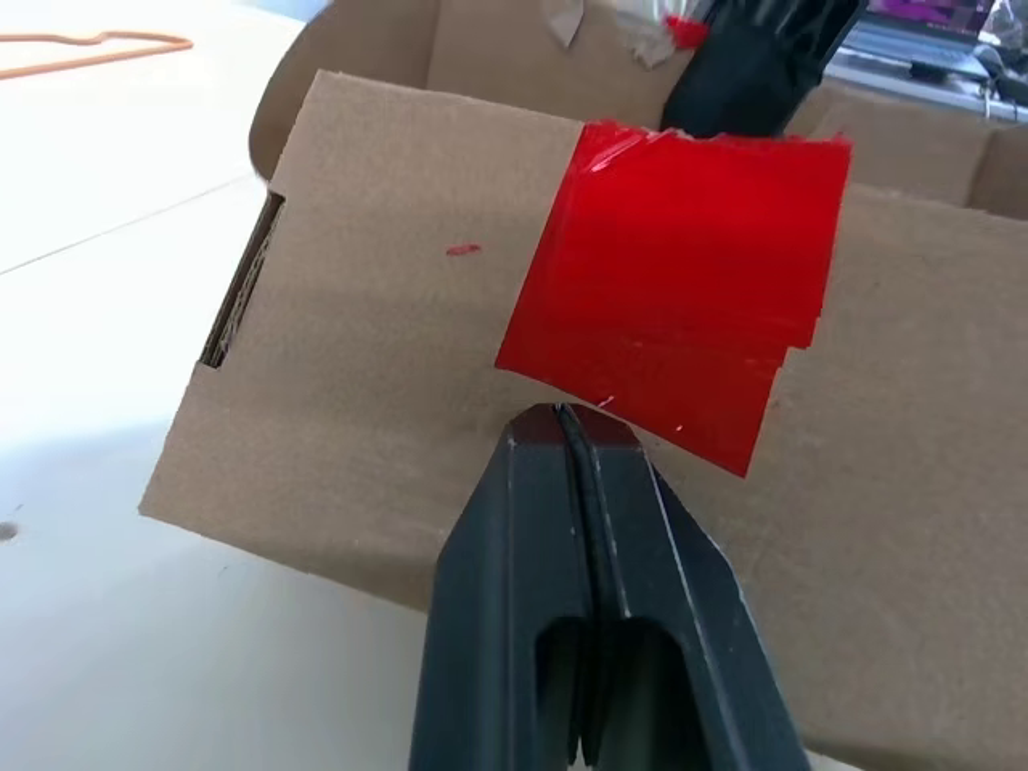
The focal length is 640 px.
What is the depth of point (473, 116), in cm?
11.0
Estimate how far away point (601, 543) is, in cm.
6.4
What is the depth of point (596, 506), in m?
0.067
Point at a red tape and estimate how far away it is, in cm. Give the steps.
Pixel: (677, 280)
Edge pixels: (549, 219), (816, 317)
Size in the image = √((816 - 549)² + (317 - 219)²) = 284 px
Physical size ≈ 4.4 cm
Distance = focal length · physical size / size in the image = 640 · 4.4 / 284 = 9.9 cm
